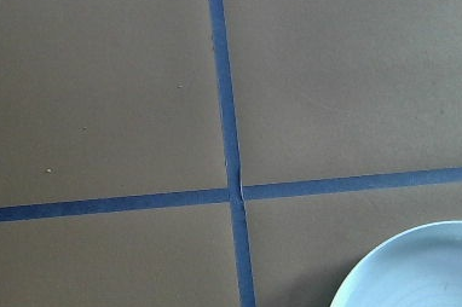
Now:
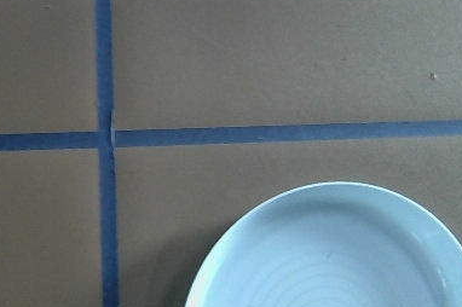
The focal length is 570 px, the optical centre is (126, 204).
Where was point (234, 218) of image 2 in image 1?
[356, 257]
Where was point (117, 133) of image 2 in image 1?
[245, 188]
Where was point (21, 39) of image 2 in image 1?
[160, 115]
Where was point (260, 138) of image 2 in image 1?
[372, 185]
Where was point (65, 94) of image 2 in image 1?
[200, 159]
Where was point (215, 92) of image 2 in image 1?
[329, 148]
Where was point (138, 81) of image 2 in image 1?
[261, 143]
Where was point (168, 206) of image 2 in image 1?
[295, 249]
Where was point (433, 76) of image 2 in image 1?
out of view
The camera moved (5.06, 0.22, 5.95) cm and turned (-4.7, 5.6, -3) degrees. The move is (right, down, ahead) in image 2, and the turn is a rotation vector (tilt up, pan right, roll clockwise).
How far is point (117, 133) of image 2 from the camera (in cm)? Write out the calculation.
Match in image 1: (245, 188)
Lens distortion: small
Corrected for the turn = (245, 188) rotated by (4.7, -5.6, 3) degrees = (190, 146)
Disparity in x = 190 - 117 = 73 px
Pixels from centre = 190 - 126 = 64 px
Depth = (focal length · move right - pixels from centre · move ahead) / disparity = (570 · 5.06 - 64 · 5.95) / 73 = (2884.2 - 380.8) / 73 = 2503.4 / 73 = 34.3 cm
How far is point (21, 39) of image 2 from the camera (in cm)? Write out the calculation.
Match in image 1: (160, 115)
Lens distortion: small
Corrected for the turn = (160, 115) rotated by (4.7, -5.6, 3) degrees = (110, 67)
Disparity in x = 110 - 21 = 89 px
Pixels from centre = 110 - 126 = -16 px
Depth = (focal length · move right - pixels from centre · move ahead) / disparity = (570 · 5.06 - (-16) · 5.95) / 89 = (2884.2 - (-95.2)) / 89 = 2979.4 / 89 = 33.5 cm
